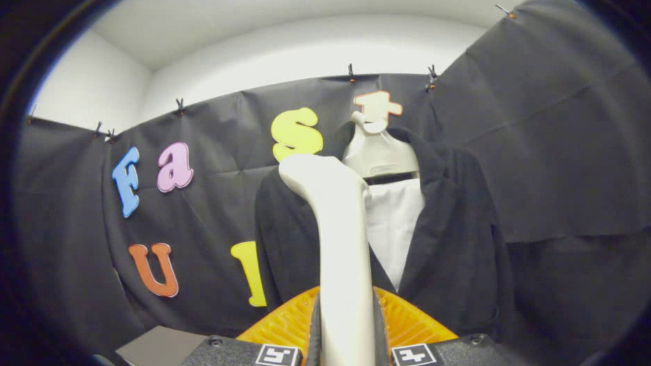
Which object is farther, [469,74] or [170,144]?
[170,144]

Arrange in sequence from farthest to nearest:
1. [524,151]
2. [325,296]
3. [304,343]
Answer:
1. [524,151]
2. [325,296]
3. [304,343]

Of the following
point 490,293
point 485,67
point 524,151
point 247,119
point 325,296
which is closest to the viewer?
point 325,296

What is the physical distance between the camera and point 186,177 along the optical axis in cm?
75.2

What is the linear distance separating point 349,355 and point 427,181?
0.294 meters

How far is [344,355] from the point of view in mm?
75

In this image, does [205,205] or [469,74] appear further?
[205,205]

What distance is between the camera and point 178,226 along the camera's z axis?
724 millimetres

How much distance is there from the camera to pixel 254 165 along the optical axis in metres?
0.777

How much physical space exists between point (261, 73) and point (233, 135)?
35.3cm

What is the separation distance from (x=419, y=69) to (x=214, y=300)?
145.4 centimetres

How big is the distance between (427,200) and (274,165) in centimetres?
59.0

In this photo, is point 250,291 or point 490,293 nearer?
point 490,293

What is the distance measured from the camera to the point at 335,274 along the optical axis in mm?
114

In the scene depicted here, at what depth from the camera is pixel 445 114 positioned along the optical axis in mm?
734

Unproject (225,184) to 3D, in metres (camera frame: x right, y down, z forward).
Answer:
(-0.365, -0.001, 0.760)

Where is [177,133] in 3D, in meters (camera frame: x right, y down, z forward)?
(-0.644, -0.254, 0.786)

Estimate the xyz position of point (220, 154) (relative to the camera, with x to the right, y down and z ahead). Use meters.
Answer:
(-0.399, -0.129, 0.779)

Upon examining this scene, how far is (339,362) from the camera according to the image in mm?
73

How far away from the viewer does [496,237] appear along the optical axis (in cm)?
29.5

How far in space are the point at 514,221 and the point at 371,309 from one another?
0.615 meters

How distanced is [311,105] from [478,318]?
0.896 m

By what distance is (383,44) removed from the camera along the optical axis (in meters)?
0.865
